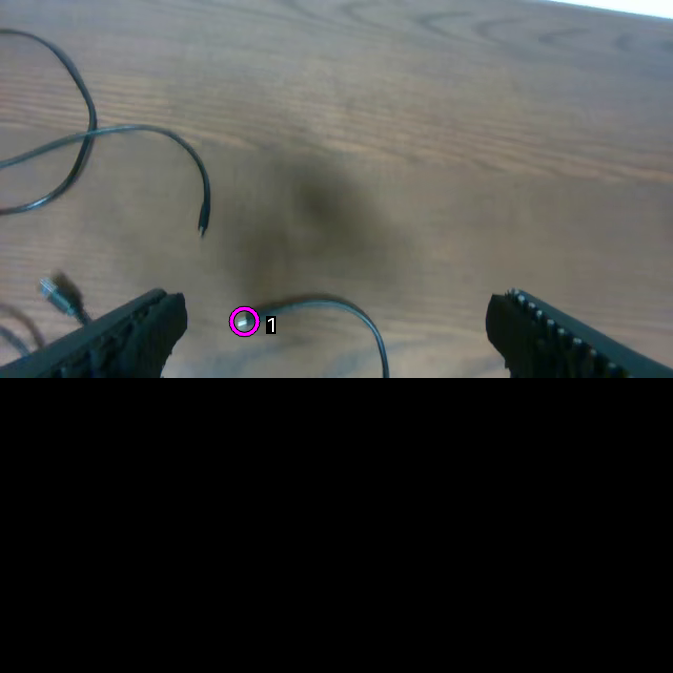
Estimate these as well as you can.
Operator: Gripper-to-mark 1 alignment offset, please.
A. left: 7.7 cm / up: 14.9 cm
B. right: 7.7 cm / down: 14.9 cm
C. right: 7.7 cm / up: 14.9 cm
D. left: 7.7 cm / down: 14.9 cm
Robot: D
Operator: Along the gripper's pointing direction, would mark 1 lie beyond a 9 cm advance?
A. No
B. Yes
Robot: B
